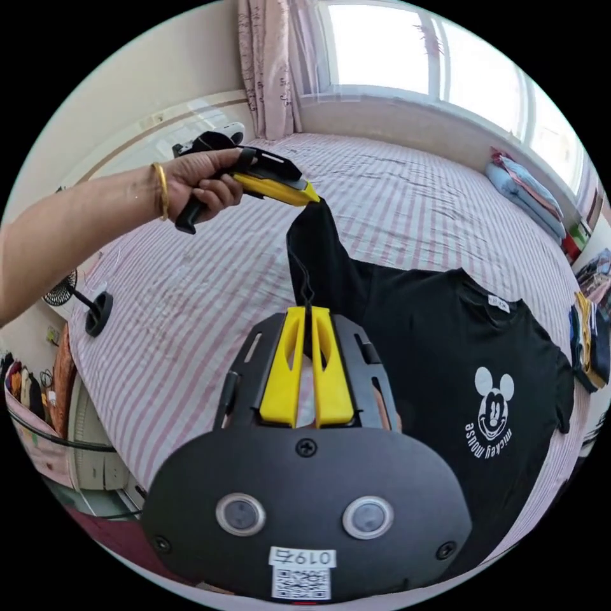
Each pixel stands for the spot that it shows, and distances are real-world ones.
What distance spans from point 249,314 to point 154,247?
0.51m

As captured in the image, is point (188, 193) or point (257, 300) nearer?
point (188, 193)

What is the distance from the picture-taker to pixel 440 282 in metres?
0.28

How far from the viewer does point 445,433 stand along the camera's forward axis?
0.17 meters

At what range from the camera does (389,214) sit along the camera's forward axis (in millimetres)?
406

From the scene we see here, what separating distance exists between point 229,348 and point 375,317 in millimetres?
246

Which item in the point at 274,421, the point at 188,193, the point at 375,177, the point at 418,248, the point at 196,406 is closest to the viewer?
the point at 274,421

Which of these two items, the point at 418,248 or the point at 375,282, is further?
the point at 418,248

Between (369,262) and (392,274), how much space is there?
0.168 feet

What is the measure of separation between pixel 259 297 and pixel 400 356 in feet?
0.84

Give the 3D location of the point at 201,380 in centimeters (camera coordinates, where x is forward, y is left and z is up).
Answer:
(26.0, 17.9, -12.1)

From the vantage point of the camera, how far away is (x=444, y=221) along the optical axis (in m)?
0.38

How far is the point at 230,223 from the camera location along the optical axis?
455mm

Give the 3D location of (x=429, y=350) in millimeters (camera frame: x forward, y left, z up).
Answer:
(232, -188, -62)

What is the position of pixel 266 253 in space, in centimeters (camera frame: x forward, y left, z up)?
(37.5, 8.7, 12.3)

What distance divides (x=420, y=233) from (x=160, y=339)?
64.6cm

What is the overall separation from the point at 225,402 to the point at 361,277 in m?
0.30

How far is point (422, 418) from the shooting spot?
0.19 m

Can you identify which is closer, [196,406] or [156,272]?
[196,406]

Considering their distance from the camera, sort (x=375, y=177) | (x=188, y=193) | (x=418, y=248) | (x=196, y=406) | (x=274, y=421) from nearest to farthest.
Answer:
(x=274, y=421) < (x=188, y=193) < (x=196, y=406) < (x=418, y=248) < (x=375, y=177)

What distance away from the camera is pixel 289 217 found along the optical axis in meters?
0.43

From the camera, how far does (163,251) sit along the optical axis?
1.457 feet

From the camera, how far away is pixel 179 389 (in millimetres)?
255
